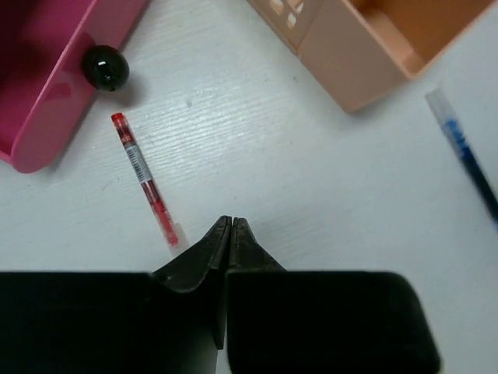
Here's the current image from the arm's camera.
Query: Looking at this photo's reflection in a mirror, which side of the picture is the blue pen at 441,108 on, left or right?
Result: Left
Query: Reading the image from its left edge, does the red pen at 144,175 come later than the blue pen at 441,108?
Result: No
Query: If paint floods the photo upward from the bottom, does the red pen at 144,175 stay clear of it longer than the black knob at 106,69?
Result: No
